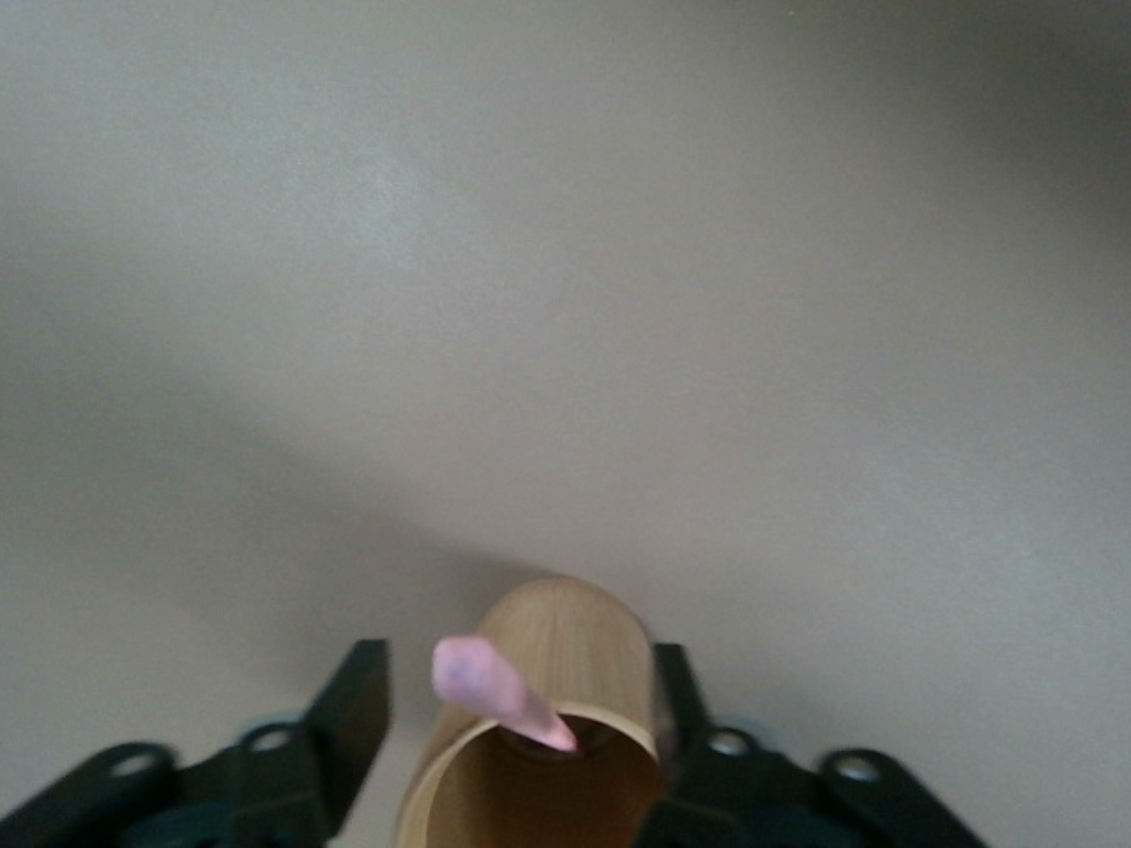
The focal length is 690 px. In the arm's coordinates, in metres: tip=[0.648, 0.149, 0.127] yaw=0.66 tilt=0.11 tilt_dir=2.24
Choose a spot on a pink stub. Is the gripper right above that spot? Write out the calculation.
Pink stub: pixel (472, 679)
Spot straight below the gripper: (524, 675)
Error right in the picture ~ -0.003 m
Error up in the picture ~ 0.025 m
Picture right, in the arm's axes = (cos(yaw), sin(yaw)) = (cos(0.66), sin(0.66)) = (0.790, 0.613)
Picture up, in the arm's axes = (-sin(yaw), cos(yaw)) = (-0.613, 0.790)
Move = error right * picture right + error up * picture up = -0.003 * (0.790, 0.613) + 0.025 * (-0.613, 0.790) = (-0.018, 0.018) m
Goal = tip + move = (0.648, 0.149) + (-0.018, 0.018) = (0.630, 0.167) m
Distance to move = sqrt((-0.018)**2 + 0.018**2) = 0.025 m
Lined up (within 0.02 m)? 0.025 >= 0.02, so no
